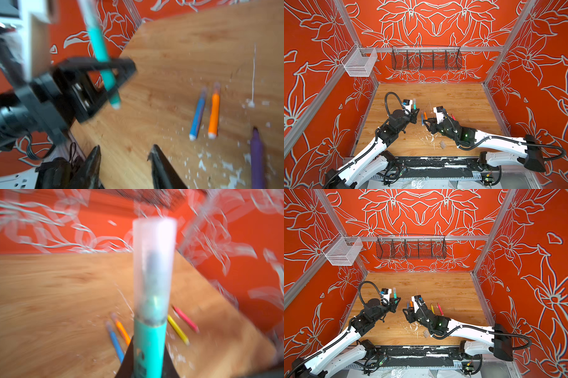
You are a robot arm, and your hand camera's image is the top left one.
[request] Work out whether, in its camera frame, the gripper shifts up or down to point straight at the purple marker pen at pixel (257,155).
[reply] down
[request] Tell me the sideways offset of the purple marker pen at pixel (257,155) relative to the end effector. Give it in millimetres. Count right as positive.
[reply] 230
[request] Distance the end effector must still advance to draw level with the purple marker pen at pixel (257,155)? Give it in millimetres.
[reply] 68
